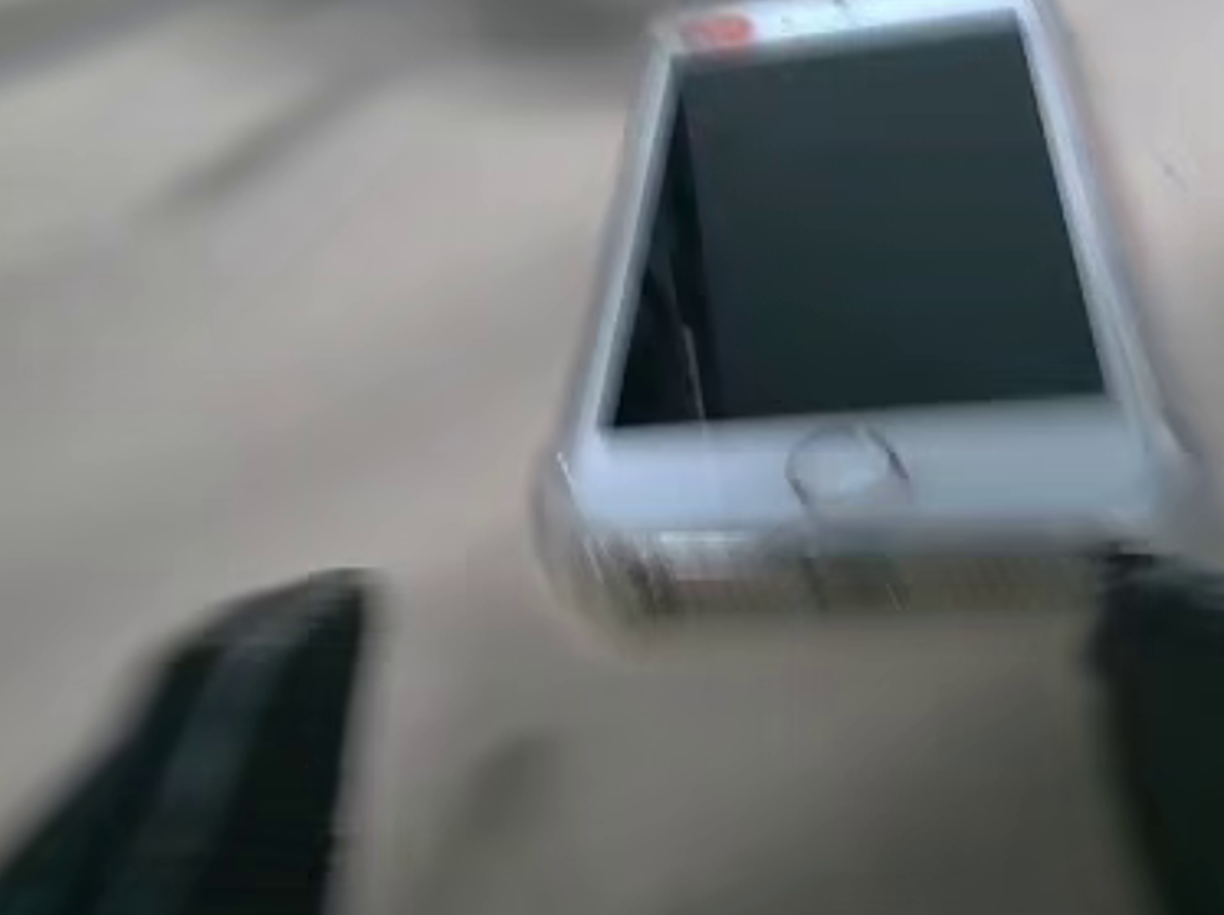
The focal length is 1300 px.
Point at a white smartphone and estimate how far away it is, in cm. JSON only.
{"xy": [736, 470], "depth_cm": 12.4}
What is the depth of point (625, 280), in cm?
15.1
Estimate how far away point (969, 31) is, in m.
0.177
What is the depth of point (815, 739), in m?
0.104
